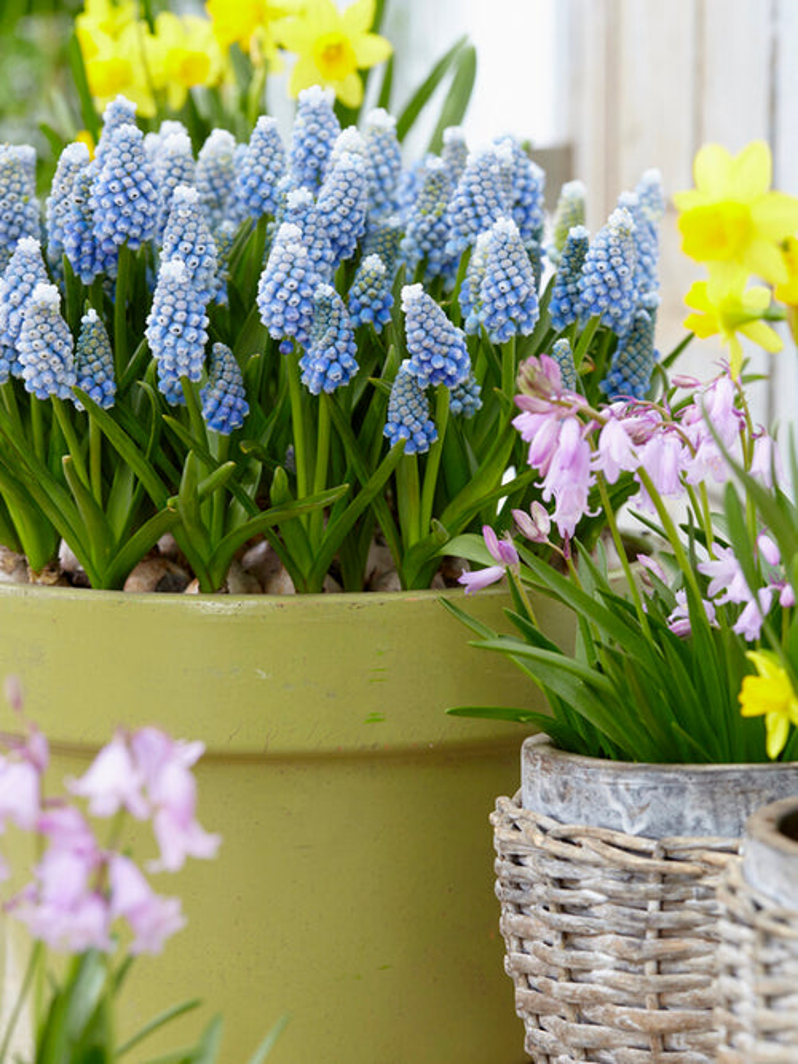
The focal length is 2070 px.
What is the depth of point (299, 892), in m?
0.911
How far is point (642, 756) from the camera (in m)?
0.813
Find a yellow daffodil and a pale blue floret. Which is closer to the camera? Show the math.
Yellow daffodil: at (731, 313), depth ≈ 73.4 cm
Pale blue floret: at (176, 329), depth ≈ 87.1 cm
Comparison: 73.4 < 87.1
Closer to the camera: yellow daffodil
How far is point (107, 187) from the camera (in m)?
0.907
